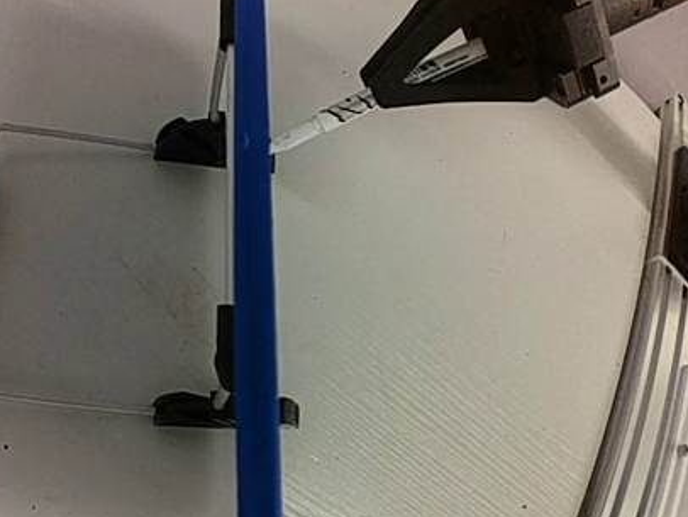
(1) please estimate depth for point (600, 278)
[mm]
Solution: 463 mm
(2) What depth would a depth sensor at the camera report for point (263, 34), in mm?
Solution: 100 mm
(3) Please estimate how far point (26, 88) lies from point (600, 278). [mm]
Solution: 458 mm
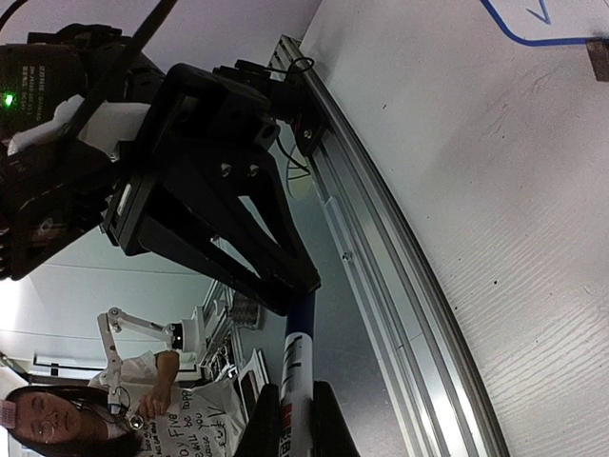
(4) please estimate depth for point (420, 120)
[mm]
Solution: 303 mm
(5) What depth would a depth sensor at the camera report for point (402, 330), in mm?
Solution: 293 mm
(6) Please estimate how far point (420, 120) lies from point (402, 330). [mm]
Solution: 208 mm
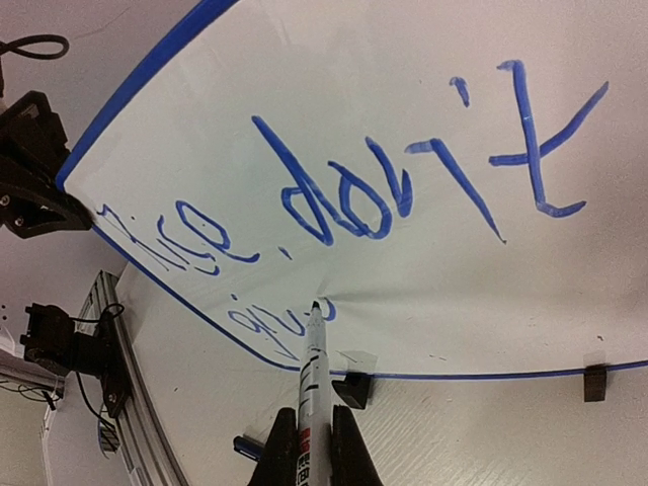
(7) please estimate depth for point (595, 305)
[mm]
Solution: 100 mm
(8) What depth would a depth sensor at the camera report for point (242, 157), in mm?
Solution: 99 mm
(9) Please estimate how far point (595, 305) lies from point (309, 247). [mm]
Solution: 111 mm
